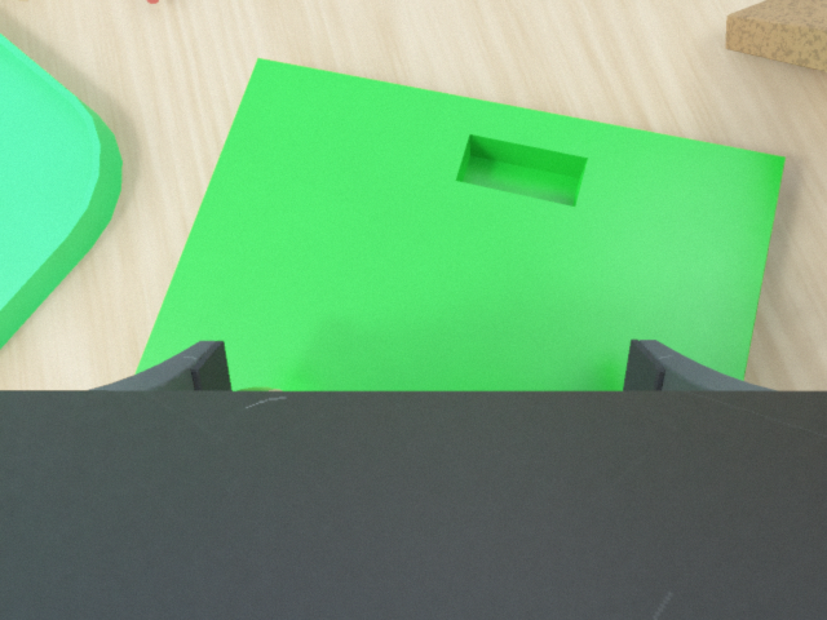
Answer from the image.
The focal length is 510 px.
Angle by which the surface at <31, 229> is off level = 0 degrees
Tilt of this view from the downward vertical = 14 degrees
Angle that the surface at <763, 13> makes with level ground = 41 degrees
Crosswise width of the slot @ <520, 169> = 17 mm
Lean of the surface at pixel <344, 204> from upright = 90 degrees
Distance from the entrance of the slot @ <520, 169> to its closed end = 14 mm
